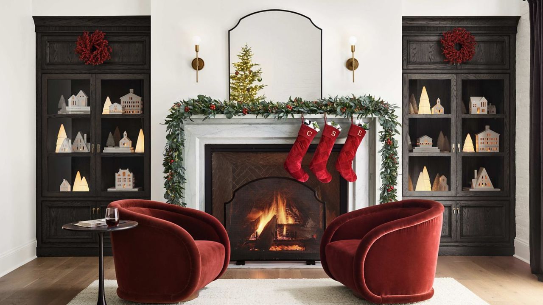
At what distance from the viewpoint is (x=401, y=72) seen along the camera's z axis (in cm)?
464

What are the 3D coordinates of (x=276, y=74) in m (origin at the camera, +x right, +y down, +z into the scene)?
(0.05, -0.75, 4.46)

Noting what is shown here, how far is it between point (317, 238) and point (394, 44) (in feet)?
6.66

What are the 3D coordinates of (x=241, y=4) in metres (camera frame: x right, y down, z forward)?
(-0.29, -1.45, 4.52)

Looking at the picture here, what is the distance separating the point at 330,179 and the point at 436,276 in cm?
125

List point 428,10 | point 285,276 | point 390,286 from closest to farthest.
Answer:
point 390,286
point 285,276
point 428,10

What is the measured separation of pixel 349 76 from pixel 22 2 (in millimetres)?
3313

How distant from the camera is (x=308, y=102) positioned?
169 inches

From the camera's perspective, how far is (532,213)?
4.06 m

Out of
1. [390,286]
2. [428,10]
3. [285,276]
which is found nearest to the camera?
[390,286]

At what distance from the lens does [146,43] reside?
15.9ft

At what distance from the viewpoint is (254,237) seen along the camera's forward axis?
4.41 m

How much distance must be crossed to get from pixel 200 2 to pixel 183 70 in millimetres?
686

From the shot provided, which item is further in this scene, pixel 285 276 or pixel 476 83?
pixel 476 83

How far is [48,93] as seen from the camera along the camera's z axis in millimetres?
4871

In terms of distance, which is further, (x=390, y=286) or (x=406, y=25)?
(x=406, y=25)

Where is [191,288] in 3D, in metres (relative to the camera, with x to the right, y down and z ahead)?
(-0.53, 0.90, 3.06)

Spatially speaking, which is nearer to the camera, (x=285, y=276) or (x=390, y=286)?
(x=390, y=286)

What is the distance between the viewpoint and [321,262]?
3.55 m

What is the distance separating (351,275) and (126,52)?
10.8 ft

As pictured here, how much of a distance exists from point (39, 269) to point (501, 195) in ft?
15.3

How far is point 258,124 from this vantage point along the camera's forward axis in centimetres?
439

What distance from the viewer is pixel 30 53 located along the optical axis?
4703mm
